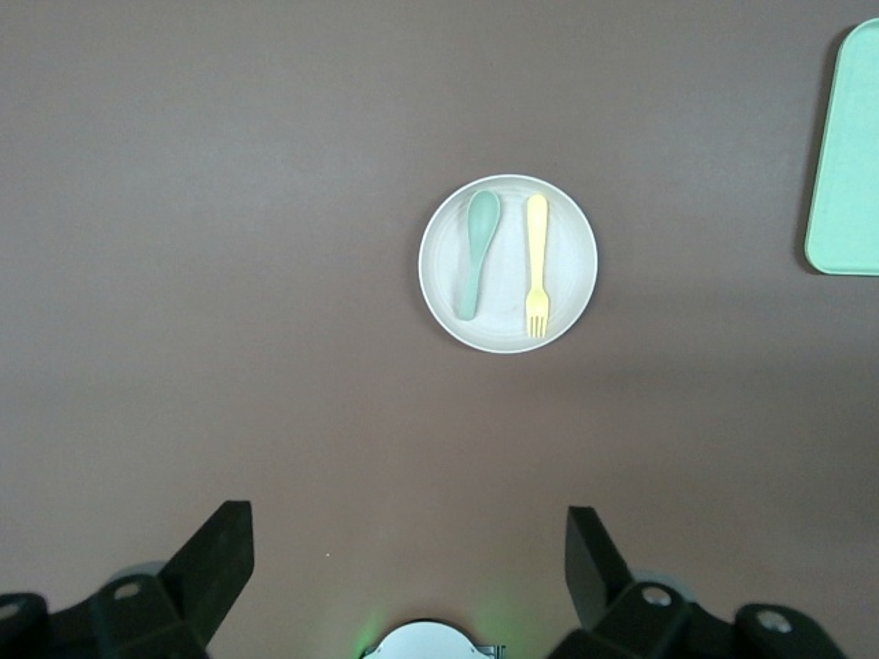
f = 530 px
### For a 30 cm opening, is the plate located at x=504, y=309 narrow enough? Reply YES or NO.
YES

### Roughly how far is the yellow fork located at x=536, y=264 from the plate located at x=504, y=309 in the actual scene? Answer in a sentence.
Between the yellow fork located at x=536, y=264 and the plate located at x=504, y=309, the distance is 6.4 cm.

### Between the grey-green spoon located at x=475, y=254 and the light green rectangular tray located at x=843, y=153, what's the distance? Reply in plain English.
Straight-line distance, the grey-green spoon located at x=475, y=254 to the light green rectangular tray located at x=843, y=153: 41.9 cm.

